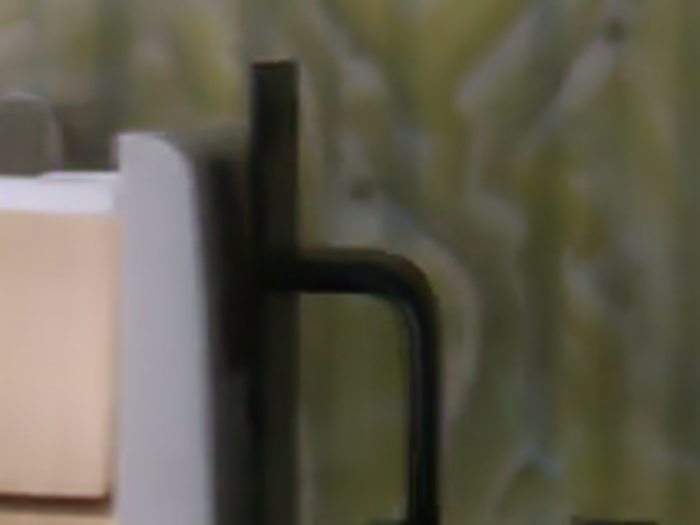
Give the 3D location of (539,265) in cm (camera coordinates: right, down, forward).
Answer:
(5.1, 0.1, 40.1)

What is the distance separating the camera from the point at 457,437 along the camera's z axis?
41.0cm

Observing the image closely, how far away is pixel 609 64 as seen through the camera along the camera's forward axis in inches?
15.40

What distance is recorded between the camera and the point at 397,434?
0.412m

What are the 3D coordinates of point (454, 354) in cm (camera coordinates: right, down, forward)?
(2.8, 2.5, 40.7)

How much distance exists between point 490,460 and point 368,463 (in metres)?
0.033

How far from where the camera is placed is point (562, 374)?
0.404m

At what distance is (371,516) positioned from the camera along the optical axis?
41.6cm

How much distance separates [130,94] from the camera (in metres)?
0.410

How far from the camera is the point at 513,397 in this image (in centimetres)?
40.6

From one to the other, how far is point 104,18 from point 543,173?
126 millimetres

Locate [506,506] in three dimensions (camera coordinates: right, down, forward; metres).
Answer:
(0.043, 0.066, 0.410)

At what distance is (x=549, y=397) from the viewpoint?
0.405 meters

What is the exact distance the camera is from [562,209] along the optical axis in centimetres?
39.8
